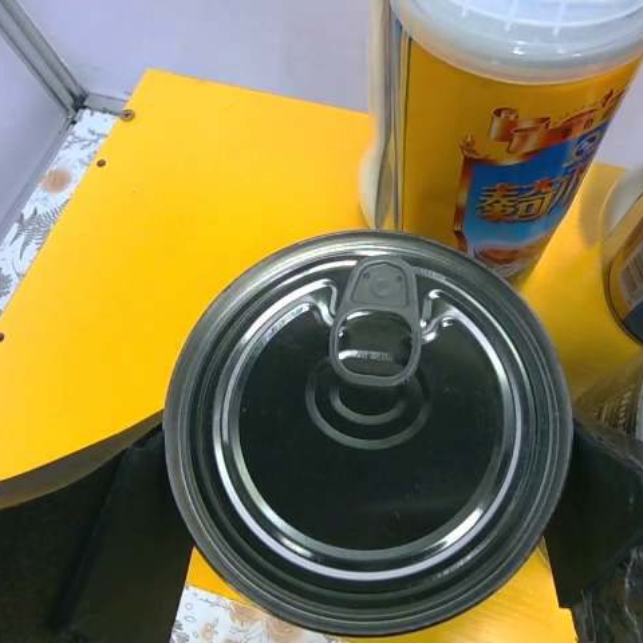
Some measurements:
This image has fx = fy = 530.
### In a horizontally flipped copy of this photo, which side of the small can located at (x=366, y=418) would the tall picture-labelled can located at (x=497, y=94) be on: right or left?
Options: left | right
left

### If a horizontal line sweeps up the photo from its bottom edge, which would it touch first, the small can located at (x=366, y=418) or the tall picture-labelled can located at (x=497, y=94)?
Options: the small can | the tall picture-labelled can
the small can

